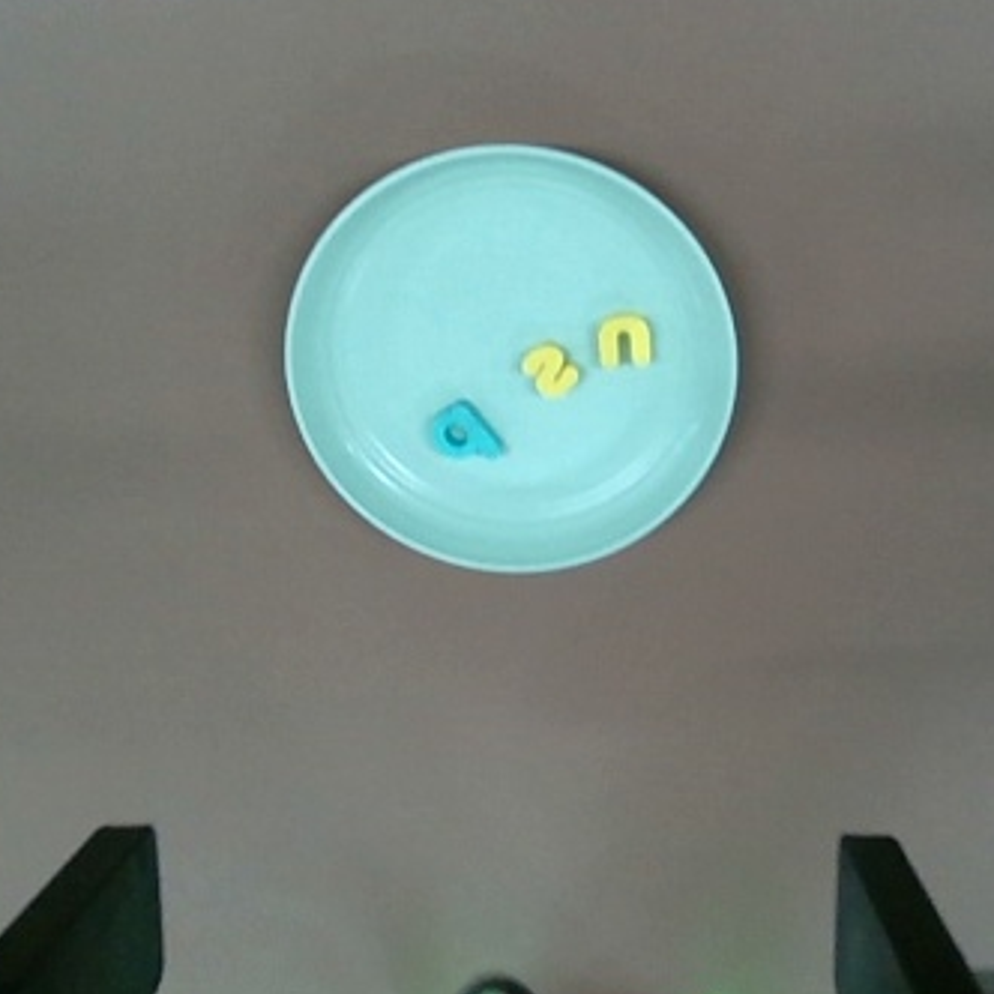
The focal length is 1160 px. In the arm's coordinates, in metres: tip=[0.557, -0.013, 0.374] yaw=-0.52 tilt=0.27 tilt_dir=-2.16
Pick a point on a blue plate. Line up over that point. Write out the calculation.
Blue plate: at (507, 330)
Where the gripper would land: (565, 259)
Offset right in the image ≈ -0.027 m
Offset up in the image ≈ -0.033 m
Image right, in the arm's axes = (cos(yaw), sin(yaw)) = (cos(-0.52), sin(-0.52)) = (0.868, -0.497)
Image up, in the arm's axes = (-sin(yaw), cos(yaw)) = (0.497, 0.868)
Move = offset right · image right + offset up · image up = -0.027 · (0.868, -0.497) + (-0.033) · (0.497, 0.868) = (-0.040, -0.015) m
New position = tip + move = (0.557, -0.013) + (-0.040, -0.015) = (0.517, -0.028) m
Length of the move = √((-0.040)² + (-0.015)²) = 0.043 m
Lined up before the move (within 0.02 m)? 0.043 ≥ 0.02, so no
